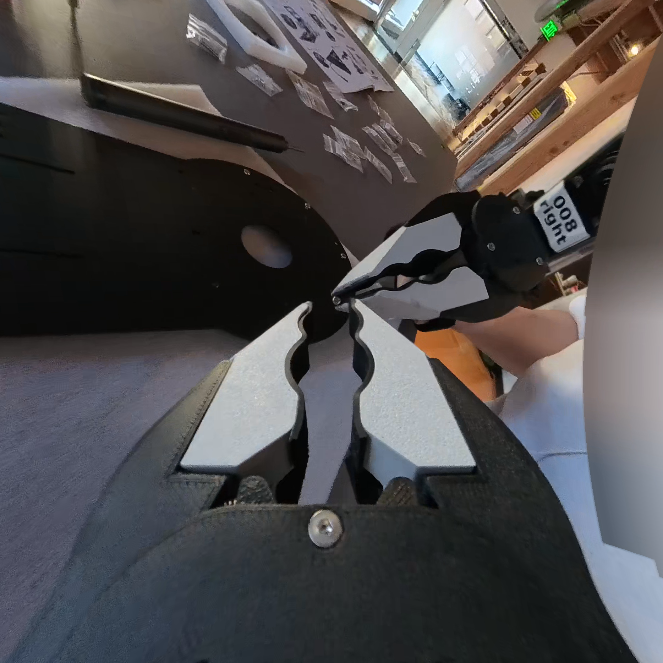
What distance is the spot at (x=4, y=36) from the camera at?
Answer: Around 17.1 centimetres.
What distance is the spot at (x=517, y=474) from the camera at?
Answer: Around 6.2 centimetres.
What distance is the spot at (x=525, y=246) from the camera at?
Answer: Around 20.0 centimetres.
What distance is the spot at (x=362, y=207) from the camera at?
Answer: Around 35.4 centimetres.
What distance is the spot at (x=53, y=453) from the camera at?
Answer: Around 10.6 centimetres.
